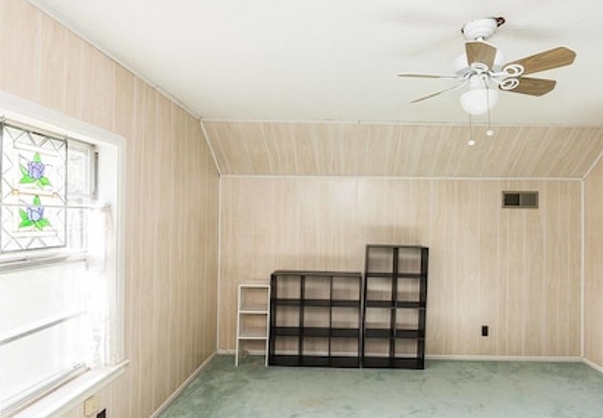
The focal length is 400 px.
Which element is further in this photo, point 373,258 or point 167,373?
point 373,258

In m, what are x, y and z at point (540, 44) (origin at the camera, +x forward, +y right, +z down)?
(2.16, 1.33, -0.90)

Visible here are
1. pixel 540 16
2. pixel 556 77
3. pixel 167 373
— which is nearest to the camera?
pixel 540 16

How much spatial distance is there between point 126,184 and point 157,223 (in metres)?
0.52

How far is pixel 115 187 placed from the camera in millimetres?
2539

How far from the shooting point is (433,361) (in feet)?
14.2

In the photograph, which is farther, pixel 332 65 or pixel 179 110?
pixel 179 110

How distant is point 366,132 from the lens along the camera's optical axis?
4069 mm

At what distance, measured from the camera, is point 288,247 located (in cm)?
468

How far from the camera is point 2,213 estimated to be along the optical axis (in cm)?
197

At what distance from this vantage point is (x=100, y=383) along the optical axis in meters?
2.32

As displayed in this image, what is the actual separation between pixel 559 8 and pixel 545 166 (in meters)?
2.96

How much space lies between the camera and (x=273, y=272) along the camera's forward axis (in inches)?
178

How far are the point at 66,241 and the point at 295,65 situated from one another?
5.78 ft

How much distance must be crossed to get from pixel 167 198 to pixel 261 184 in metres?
1.60

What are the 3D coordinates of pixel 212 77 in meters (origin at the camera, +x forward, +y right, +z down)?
(2.88, -0.62, -0.92)

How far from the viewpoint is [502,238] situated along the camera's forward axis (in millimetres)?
4476

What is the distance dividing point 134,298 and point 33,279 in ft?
2.29

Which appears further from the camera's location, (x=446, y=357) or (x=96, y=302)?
(x=446, y=357)

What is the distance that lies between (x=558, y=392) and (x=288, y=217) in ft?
10.6

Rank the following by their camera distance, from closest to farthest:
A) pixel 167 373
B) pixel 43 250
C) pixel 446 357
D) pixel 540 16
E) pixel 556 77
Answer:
pixel 540 16 < pixel 43 250 < pixel 556 77 < pixel 167 373 < pixel 446 357

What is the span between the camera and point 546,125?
3847mm

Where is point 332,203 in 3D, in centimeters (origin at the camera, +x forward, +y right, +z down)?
(466, 37, -6)
